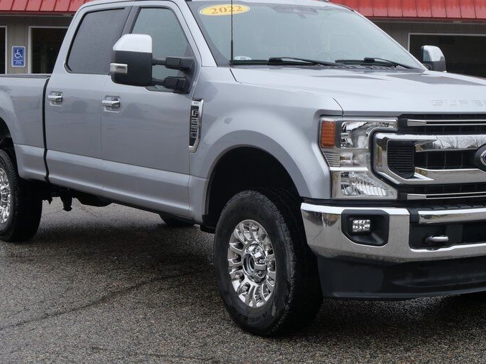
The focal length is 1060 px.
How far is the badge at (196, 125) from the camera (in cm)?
649.3
